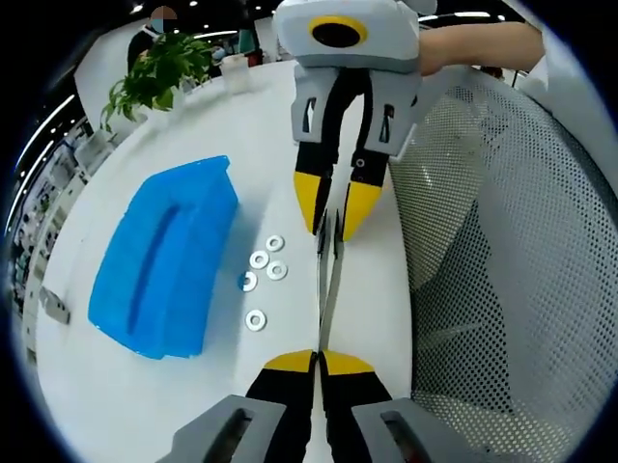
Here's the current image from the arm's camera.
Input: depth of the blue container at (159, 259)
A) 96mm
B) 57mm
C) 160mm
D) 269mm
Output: C
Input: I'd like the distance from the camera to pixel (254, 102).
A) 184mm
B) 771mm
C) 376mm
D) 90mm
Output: C
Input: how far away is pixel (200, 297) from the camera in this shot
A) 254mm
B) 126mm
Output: B
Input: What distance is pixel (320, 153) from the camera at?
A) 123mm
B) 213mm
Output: A
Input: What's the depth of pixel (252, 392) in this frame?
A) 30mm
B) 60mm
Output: B
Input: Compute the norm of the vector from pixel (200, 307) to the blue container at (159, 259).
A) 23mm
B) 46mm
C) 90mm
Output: C
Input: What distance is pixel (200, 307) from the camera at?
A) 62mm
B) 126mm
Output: B
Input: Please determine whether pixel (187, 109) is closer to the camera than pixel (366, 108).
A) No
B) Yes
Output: A
